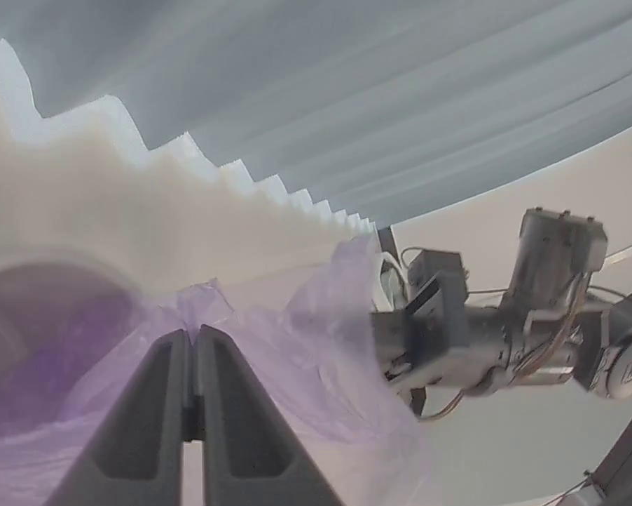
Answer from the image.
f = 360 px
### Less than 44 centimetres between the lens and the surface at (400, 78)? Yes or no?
no

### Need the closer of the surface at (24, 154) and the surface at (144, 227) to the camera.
the surface at (24, 154)

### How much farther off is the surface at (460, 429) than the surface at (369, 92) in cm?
104.9 centimetres

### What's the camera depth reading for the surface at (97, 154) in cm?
50.3 centimetres

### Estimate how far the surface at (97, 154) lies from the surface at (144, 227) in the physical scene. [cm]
15.3 centimetres

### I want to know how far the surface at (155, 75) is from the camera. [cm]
48.2 centimetres

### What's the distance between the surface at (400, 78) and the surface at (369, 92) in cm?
6.1 centimetres

